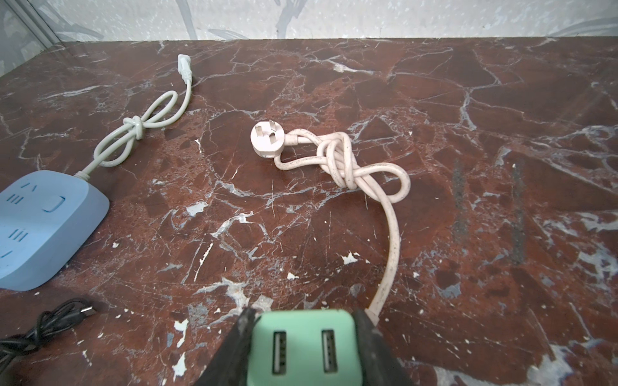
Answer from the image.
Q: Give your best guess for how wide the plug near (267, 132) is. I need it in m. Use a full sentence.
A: The span of the plug near (267, 132) from edge to edge is 0.04 metres.
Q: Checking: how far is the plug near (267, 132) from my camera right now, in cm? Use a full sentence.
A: Seen from the camera, the plug near (267, 132) lies at a depth of 23 centimetres.
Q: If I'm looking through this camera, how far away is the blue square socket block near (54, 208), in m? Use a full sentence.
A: Along the camera's viewing axis, the blue square socket block near (54, 208) is 0.20 metres out.
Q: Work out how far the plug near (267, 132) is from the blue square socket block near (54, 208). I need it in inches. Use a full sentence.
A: The distance separating the plug near (267, 132) and the blue square socket block near (54, 208) is roughly 8 inches.
